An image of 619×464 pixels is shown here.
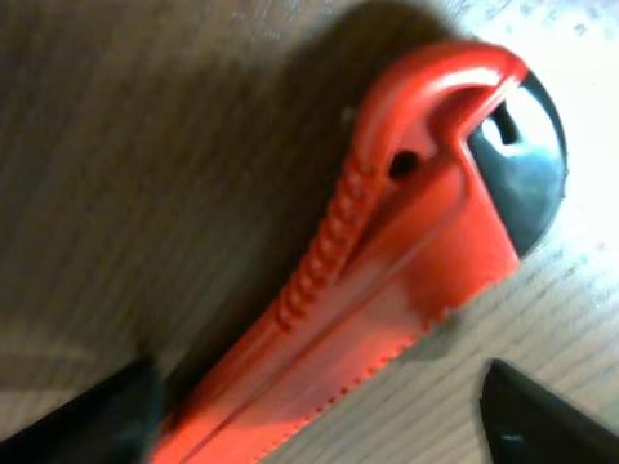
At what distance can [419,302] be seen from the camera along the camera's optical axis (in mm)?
71

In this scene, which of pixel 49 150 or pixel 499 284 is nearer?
pixel 49 150

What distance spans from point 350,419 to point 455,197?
75 millimetres

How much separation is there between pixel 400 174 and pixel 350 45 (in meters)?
0.020

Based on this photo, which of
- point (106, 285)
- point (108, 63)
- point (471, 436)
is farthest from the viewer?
point (471, 436)

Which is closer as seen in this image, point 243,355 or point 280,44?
point 280,44

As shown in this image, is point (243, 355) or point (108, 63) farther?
point (243, 355)

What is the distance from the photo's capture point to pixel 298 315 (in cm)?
7.3

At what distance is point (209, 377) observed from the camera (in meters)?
0.090

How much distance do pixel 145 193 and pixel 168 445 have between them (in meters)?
0.061

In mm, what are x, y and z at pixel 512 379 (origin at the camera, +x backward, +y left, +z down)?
(-79, -39, 28)

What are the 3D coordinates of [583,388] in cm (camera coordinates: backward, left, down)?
(-11.6, -7.7, 4.4)

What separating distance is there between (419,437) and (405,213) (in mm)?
87

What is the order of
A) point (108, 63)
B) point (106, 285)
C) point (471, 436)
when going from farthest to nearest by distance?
point (471, 436) → point (106, 285) → point (108, 63)

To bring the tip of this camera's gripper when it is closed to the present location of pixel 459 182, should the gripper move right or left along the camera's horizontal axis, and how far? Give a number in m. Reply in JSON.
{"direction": "right", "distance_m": 0.021}

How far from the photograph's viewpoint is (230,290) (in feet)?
0.272

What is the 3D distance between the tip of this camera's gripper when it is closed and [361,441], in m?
0.037

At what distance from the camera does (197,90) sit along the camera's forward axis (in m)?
0.062

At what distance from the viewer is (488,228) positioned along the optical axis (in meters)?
0.063

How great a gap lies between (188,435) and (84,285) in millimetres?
41

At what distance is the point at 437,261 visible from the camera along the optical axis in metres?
0.066

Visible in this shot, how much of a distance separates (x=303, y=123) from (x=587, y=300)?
0.080 meters

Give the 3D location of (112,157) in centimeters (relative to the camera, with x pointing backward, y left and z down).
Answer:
(-6.6, 3.1, -1.2)

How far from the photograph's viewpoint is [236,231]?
7.6cm

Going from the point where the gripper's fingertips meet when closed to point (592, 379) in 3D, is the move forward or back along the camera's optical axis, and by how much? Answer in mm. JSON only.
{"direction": "forward", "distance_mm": 19}

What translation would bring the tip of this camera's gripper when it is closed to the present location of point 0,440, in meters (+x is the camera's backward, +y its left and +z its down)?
(-0.005, 0.074, 0.016)

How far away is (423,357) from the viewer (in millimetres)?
101
